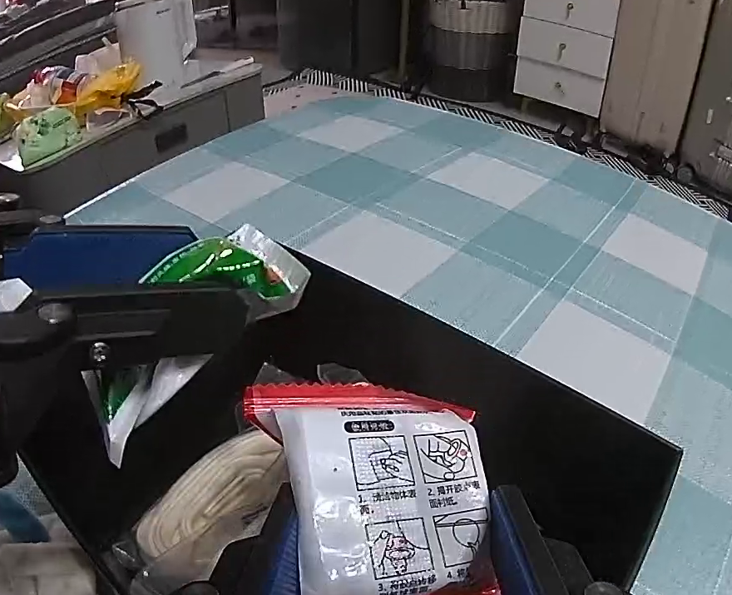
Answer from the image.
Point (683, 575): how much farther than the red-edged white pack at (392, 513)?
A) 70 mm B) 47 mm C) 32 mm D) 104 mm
B)

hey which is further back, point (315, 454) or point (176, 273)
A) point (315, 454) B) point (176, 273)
B)

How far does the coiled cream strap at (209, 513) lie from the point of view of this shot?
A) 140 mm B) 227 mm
A)

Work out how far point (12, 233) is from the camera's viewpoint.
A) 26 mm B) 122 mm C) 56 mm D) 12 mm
B)

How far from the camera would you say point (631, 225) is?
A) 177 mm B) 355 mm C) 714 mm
B)

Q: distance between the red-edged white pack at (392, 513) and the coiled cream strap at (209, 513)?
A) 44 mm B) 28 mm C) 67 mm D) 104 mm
C)

